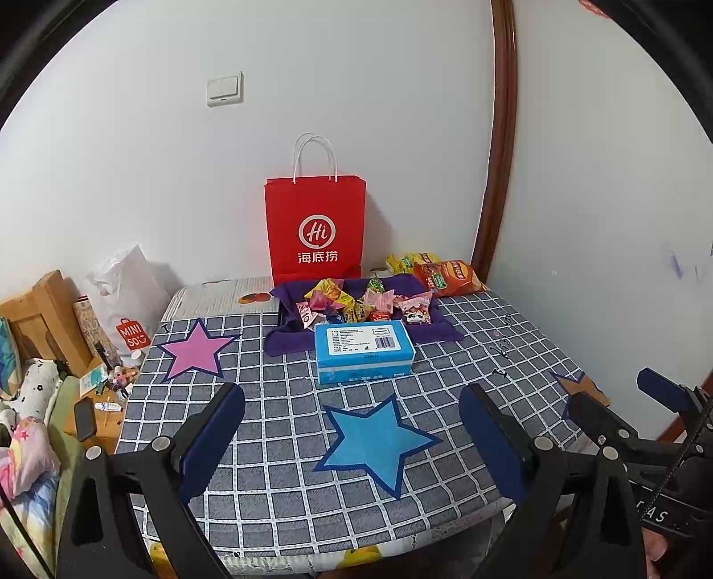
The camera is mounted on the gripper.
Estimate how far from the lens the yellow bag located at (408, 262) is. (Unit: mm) 736
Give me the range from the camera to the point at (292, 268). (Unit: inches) 25.5
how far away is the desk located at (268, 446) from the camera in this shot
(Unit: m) 0.322
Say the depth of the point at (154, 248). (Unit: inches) 23.8
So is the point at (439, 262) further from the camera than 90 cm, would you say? No.
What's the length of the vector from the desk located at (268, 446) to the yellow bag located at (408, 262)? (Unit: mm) 583
